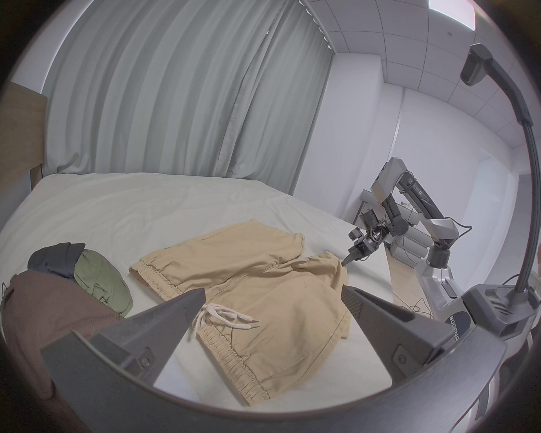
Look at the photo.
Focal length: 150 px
In this image, is the spot at pixel (x=328, y=279) over 600 millimetres away from the camera? Answer yes or no.
=> no
Of the spot at pixel (x=317, y=296) and the spot at pixel (x=332, y=157), which has the smaller depth?
=> the spot at pixel (x=317, y=296)
Distance to the spot at pixel (x=337, y=283) exceeds distance to the spot at pixel (x=227, y=325) by how much? A rough figure will do. Write numbers in words.
=> one hundred sixty-eight millimetres
In terms of depth, which comes first from the camera: the spot at pixel (x=206, y=123) or the spot at pixel (x=257, y=108)?
=> the spot at pixel (x=206, y=123)
How far is the spot at pixel (x=337, y=283) from the spot at pixel (x=206, y=123)? A rough figure will do. Write numbers in words.
=> one thousand three hundred thirty-five millimetres
